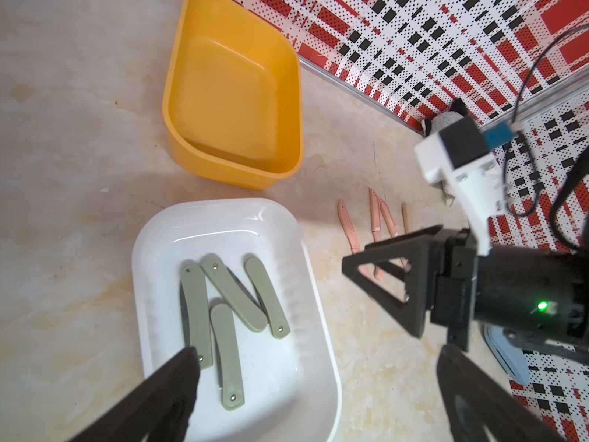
How far is pixel [29, 389] from me, looking through this camera? (in cm) Digits only.
Answer:
20.8
If I'm looking through this camera, how far away is pixel [370, 86]? (in cm) Digits only.
Answer:
61.2
For this photo, is pixel [230, 202] or pixel [155, 27] closer to the camera?
Answer:
pixel [230, 202]
